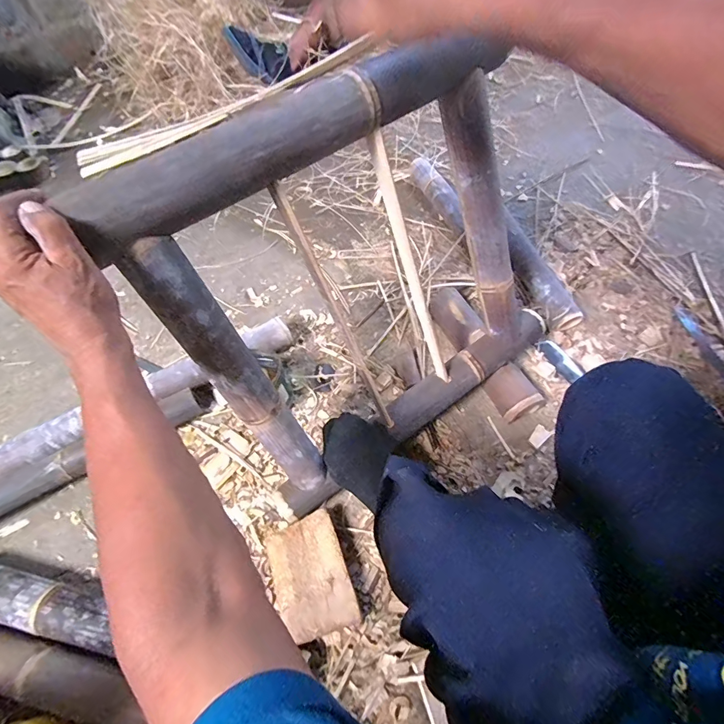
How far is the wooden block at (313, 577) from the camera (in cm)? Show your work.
Edge pixels: (292, 524), (327, 634)
Real size ≈ 18.8 cm
Size in the image = sqrt((327 - 292)^2 + (634 - 524)^2) = 115 px
Focal length ≈ 390 px
Distance from the camera = focal length * real size / size in the image = 390 * 18.8 / 115 = 63.8 cm
